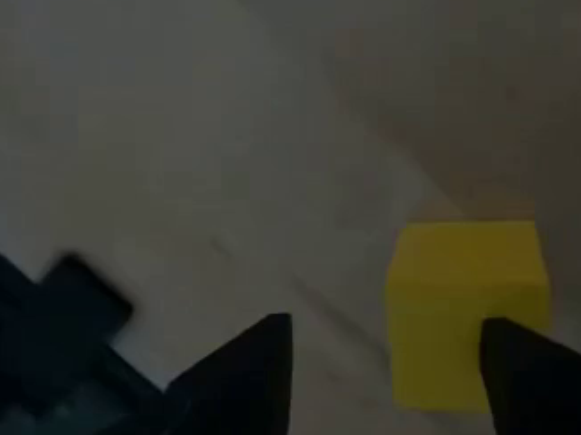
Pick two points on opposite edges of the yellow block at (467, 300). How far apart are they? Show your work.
True span ≈ 3.8 cm
Opposite edges: (466, 224), (470, 409)
Span in pixels = sqrt((470 - 466)^2 + (409 - 224)^2) = 185 px
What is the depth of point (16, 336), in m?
0.163
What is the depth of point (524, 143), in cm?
11.9
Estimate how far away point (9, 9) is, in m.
0.130
